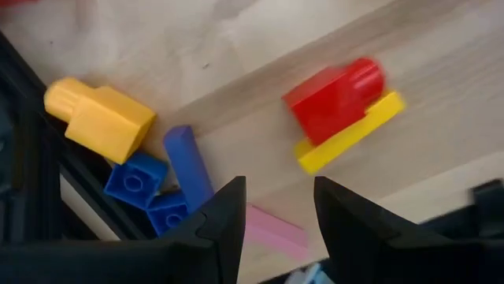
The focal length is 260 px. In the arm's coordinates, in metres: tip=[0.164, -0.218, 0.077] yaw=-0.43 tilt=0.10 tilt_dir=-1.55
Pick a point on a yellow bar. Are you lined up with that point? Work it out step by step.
Yellow bar: pixel (350, 134)
Going straight down, the gripper lands at: (263, 120)
Error right in the picture ≈ 0.054 m
Error up in the picture ≈ 0.000 m
Picture right, in the arm's axes = (cos(yaw), sin(yaw)) = (cos(-0.43), sin(-0.43)) = (0.909, -0.417)
Picture up, in the arm's axes = (-sin(yaw), cos(yaw)) = (0.417, 0.909)
Move = error right * picture right + error up * picture up = 0.054 * (0.909, -0.417) + 0.000 * (0.417, 0.909) = (0.049, -0.023) m
Goal = tip + move = (0.164, -0.218) + (0.049, -0.023) = (0.213, -0.241) m
Length of the move = sqrt(0.049^2 + (-0.023)^2) = 0.054 m
Lined up (within 0.02 m)? 0.054 >= 0.02, so no
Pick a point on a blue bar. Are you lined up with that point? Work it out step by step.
Blue bar: pixel (190, 166)
Going straight down, the gripper lands at: (263, 120)
Error right in the picture ≈ -0.051 m
Error up in the picture ≈ -0.022 m
Picture right, in the arm's axes = (cos(yaw), sin(yaw)) = (cos(-0.43), sin(-0.43)) = (0.909, -0.417)
Picture up, in the arm's axes = (-sin(yaw), cos(yaw)) = (0.417, 0.909)
Move = error right * picture right + error up * picture up = -0.051 * (0.909, -0.417) + (-0.022) * (0.417, 0.909) = (-0.056, 0.001) m
Goal = tip + move = (0.164, -0.218) + (-0.056, 0.001) = (0.108, -0.217) m
Length of the move = sqrt((-0.056)^2 + 0.001^2) = 0.056 m
Lined up (within 0.02 m)? 0.056 >= 0.02, so no
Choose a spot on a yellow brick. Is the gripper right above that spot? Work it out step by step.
Yellow brick: pixel (103, 118)
Going straight down, the gripper lands at: (263, 120)
Error right in the picture ≈ -0.099 m
Error up in the picture ≈ 0.014 m
Picture right, in the arm's axes = (cos(yaw), sin(yaw)) = (cos(-0.43), sin(-0.43)) = (0.909, -0.417)
Picture up, in the arm's axes = (-sin(yaw), cos(yaw)) = (0.417, 0.909)
Move = error right * picture right + error up * picture up = -0.099 * (0.909, -0.417) + 0.014 * (0.417, 0.909) = (-0.084, 0.054) m
Goal = tip + move = (0.164, -0.218) + (-0.084, 0.054) = (0.080, -0.164) m
Length of the move = sqrt((-0.084)^2 + 0.054^2) = 0.100 m
Lined up (within 0.02 m)? 0.100 >= 0.02, so no
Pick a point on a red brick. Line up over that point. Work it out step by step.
Red brick: pixel (335, 95)
Going straight down, the gripper lands at: (263, 120)
Error right in the picture ≈ 0.039 m
Error up in the picture ≈ 0.027 m
Picture right, in the arm's axes = (cos(yaw), sin(yaw)) = (cos(-0.43), sin(-0.43)) = (0.909, -0.417)
Picture up, in the arm's axes = (-sin(yaw), cos(yaw)) = (0.417, 0.909)
Move = error right * picture right + error up * picture up = 0.039 * (0.909, -0.417) + 0.027 * (0.417, 0.909) = (0.047, 0.008) m
Goal = tip + move = (0.164, -0.218) + (0.047, 0.008) = (0.211, -0.210) m
Length of the move = sqrt(0.047^2 + 0.008^2) = 0.048 m
Lined up before moving (within 0.02 m)? 0.048 >= 0.02, so no
